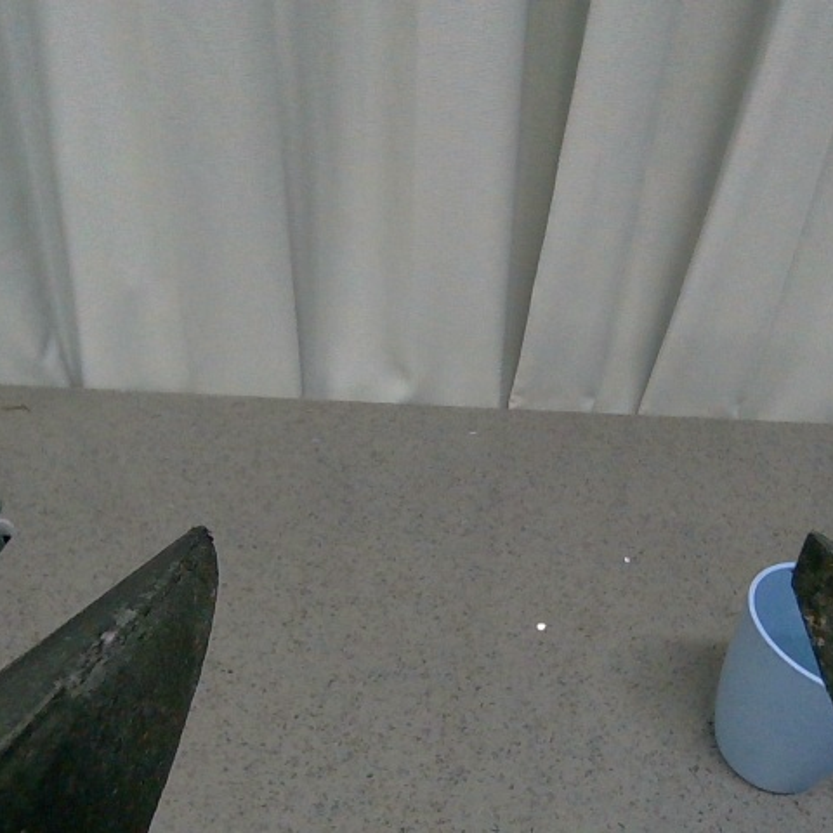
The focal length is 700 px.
Going by the hand-eye camera, the hand must shift toward the blue cup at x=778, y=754 down.
Centering the tool tip on the blue cup calls for a sideways translation of 15.7 centimeters right.
Ignoring sideways offset, the blue cup is ahead of the fingertips along the approach axis by 13.2 centimeters.
